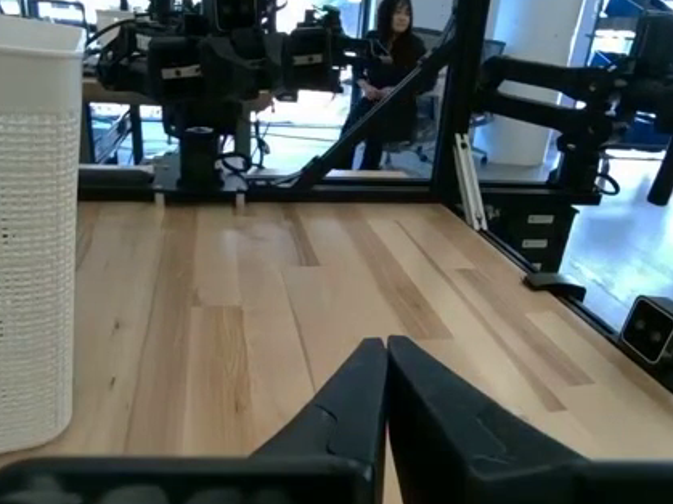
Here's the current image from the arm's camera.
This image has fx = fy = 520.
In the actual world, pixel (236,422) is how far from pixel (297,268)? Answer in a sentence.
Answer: As the crow flies, pixel (236,422) to pixel (297,268) is 0.238m.
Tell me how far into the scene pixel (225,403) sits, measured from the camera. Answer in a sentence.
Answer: The camera's distance to pixel (225,403) comes out to 0.348m.
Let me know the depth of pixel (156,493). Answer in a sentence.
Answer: Seen from the camera, pixel (156,493) lies at a depth of 0.034m.
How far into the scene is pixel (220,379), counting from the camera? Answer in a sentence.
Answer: Pixel (220,379) sits 0.371m from the camera.
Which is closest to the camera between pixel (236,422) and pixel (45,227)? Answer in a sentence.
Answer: Between pixel (236,422) and pixel (45,227), the one more in the foreground is pixel (45,227).
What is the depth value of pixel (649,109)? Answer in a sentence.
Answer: The range from the camera to pixel (649,109) is 0.689m.
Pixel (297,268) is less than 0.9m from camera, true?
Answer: yes
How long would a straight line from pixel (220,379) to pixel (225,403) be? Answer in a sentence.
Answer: The distance from pixel (220,379) to pixel (225,403) is 0.027m.
